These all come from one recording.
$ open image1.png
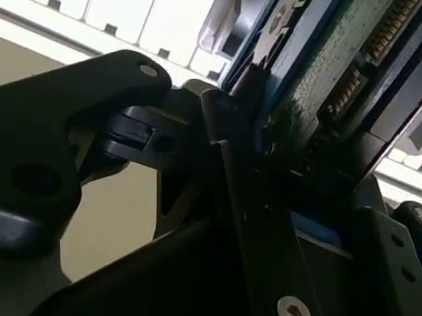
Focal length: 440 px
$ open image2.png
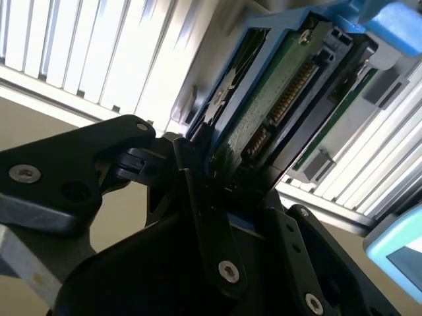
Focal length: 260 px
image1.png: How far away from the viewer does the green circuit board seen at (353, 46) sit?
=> ~9.7 cm
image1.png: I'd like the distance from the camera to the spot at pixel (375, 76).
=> ~9.5 cm
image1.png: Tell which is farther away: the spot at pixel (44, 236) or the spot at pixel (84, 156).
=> The spot at pixel (84, 156)
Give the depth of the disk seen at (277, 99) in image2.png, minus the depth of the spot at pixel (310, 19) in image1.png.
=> -2.2 cm
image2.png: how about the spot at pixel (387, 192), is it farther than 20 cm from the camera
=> Yes
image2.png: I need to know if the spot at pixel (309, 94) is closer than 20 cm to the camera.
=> Yes
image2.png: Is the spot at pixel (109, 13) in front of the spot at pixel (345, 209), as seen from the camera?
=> Yes
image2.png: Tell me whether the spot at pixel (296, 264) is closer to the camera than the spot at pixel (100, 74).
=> Yes
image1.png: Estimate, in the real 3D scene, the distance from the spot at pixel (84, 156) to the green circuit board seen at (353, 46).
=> ~6.5 cm
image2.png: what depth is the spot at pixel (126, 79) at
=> ~28.0 cm
